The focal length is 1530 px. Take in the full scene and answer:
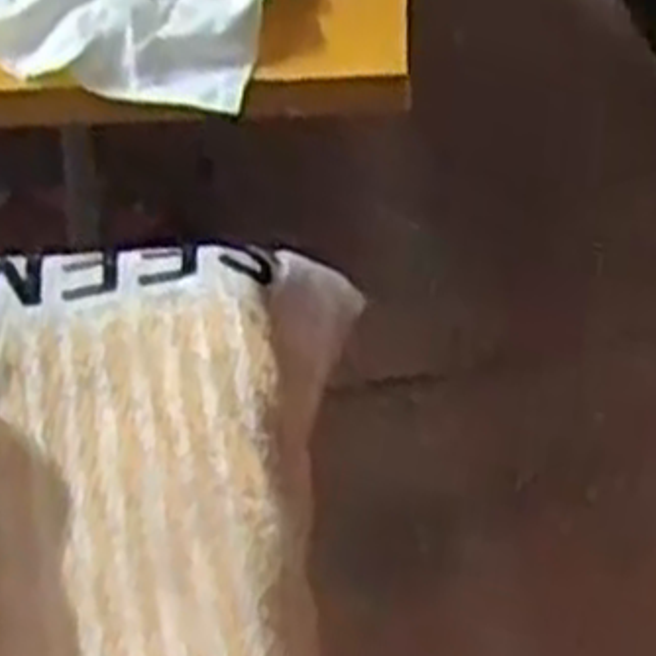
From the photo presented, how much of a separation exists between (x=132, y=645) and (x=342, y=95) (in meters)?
0.201

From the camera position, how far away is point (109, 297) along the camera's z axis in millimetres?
403

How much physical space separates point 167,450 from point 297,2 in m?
0.177

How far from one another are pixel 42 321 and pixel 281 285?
64 millimetres

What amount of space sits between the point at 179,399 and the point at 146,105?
0.397 feet

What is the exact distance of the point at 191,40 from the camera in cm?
46.6

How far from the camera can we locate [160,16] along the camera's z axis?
1.559 feet

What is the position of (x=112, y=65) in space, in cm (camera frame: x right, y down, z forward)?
(-6.4, -7.7, 46.4)

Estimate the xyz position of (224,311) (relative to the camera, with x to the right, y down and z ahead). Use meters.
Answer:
(-0.027, -0.004, 0.397)

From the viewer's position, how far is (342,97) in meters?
0.468

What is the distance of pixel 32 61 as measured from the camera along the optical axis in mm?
472

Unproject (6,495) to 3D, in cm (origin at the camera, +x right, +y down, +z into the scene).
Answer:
(-7.6, 4.0, 36.0)

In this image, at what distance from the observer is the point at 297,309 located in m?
0.415

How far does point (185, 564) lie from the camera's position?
0.343m

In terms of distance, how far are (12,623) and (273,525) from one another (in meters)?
0.063

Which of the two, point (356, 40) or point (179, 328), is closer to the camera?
point (179, 328)

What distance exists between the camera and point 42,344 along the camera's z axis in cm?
39.4

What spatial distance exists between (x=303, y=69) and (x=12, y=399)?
15.1cm

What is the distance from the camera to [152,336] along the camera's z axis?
0.393 metres
